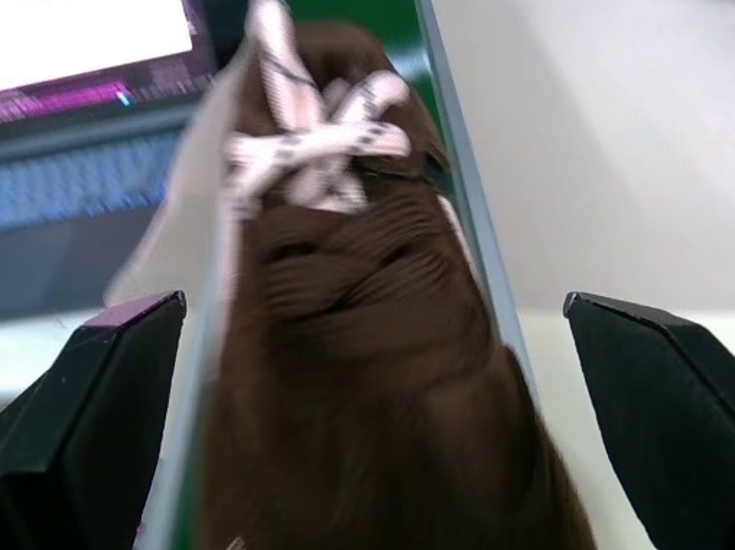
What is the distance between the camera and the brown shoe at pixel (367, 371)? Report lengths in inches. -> 5 inches.
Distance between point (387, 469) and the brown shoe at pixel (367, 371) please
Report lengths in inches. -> About 1 inch apart.
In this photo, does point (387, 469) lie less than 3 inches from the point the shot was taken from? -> no
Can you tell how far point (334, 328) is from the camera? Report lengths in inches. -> Around 5 inches.
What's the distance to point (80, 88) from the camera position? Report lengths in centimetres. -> Somewhere near 51 centimetres.
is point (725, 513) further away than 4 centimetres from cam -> yes
